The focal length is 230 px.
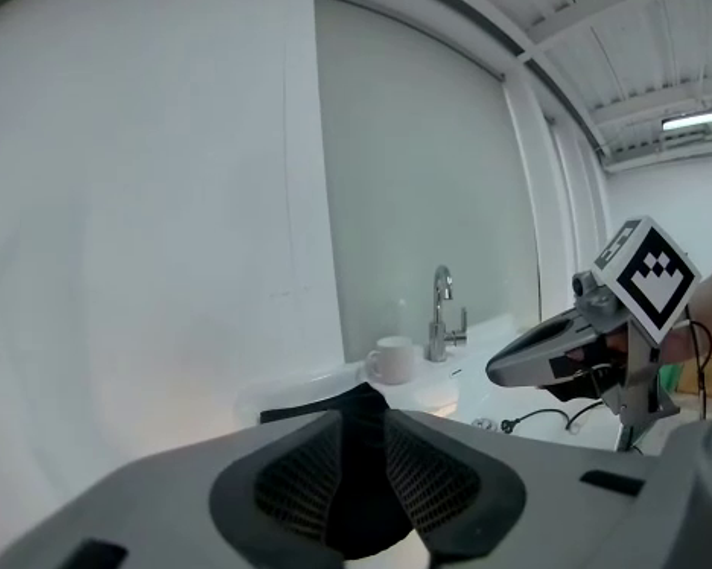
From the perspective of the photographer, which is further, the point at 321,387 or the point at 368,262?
the point at 368,262

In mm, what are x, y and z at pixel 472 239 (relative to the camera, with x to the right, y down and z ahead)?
(532, -212, 980)

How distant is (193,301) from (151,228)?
177 millimetres

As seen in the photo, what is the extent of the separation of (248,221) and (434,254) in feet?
2.172

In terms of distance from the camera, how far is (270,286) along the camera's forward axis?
18.40 inches

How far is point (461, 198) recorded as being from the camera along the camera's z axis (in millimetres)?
970

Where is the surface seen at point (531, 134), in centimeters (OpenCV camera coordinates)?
(129.7, -114.8, 130.4)

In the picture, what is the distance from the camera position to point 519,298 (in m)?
1.185

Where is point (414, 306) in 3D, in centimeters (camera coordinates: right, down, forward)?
(20.7, 7.7, 79.1)

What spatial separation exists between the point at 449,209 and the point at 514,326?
0.560m

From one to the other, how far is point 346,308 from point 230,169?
46.7 cm

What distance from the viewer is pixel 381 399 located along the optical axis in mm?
433

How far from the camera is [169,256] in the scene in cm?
38.8

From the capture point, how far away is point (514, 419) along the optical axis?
1.476 feet

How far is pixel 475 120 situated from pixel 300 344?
1.516 m

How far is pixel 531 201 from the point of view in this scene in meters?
1.371

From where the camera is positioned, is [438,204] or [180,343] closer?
[180,343]

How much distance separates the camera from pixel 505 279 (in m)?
1.110

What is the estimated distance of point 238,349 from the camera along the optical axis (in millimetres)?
433

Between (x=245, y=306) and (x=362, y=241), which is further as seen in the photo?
(x=362, y=241)

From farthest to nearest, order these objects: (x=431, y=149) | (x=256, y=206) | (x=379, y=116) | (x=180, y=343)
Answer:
(x=431, y=149), (x=379, y=116), (x=256, y=206), (x=180, y=343)

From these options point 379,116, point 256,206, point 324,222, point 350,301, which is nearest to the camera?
point 256,206

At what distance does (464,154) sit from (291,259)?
1063 mm
